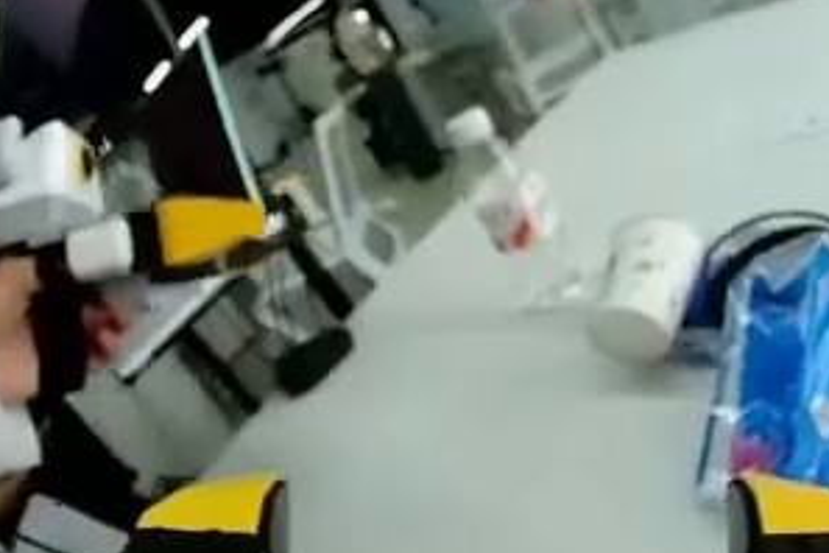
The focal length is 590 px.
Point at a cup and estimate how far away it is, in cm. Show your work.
Location: (660, 255)
Endpoints: (626, 358), (665, 218)
Apparent size = sqrt((665 - 626)**2 + (358 - 218)**2) = 145 px
True size ~ 9.6 cm
Depth = focal length * true size / apparent size = 590 * 9.6 / 145 = 39.1 cm
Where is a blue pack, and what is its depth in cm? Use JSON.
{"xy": [813, 403], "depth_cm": 24.3}
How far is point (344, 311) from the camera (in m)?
0.855
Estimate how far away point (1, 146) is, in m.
0.230
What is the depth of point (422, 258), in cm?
76.0
